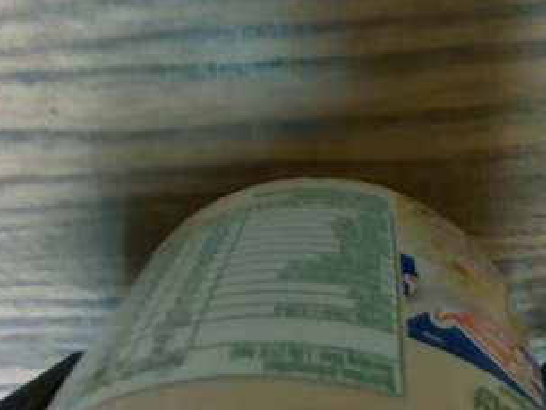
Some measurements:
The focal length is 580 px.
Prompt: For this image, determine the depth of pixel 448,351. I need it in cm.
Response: Roughly 6.3 cm

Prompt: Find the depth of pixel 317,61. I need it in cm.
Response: Roughly 8.8 cm

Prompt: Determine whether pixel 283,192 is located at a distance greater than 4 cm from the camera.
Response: Yes

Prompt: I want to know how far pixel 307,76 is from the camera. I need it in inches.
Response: Roughly 3.5 in

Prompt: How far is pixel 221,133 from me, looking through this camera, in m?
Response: Roughly 0.096 m

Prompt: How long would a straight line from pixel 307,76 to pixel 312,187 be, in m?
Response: Roughly 0.018 m

